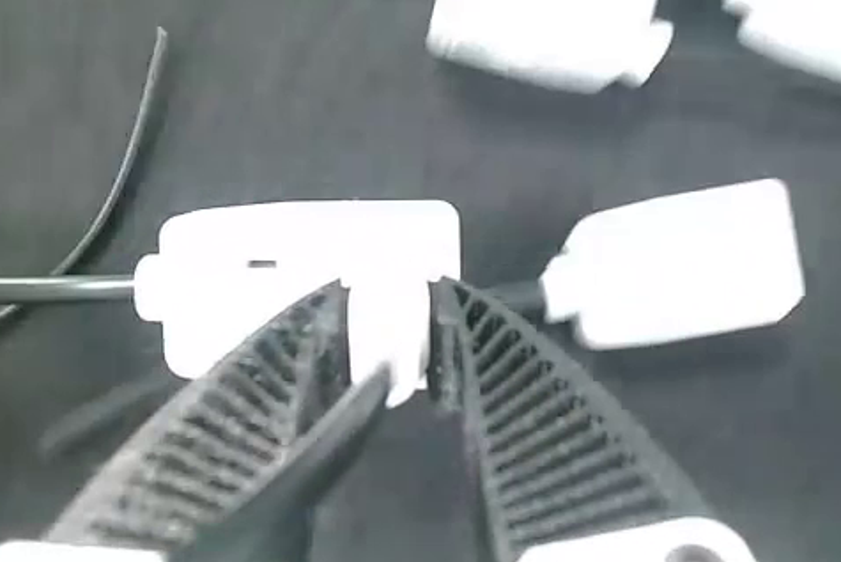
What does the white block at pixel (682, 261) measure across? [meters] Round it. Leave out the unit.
0.03

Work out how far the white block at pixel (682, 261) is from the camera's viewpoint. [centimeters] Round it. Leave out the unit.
19

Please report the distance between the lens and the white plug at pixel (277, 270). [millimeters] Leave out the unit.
136

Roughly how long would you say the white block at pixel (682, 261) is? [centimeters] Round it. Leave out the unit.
6

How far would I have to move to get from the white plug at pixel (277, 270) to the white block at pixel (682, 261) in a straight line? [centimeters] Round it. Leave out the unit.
10

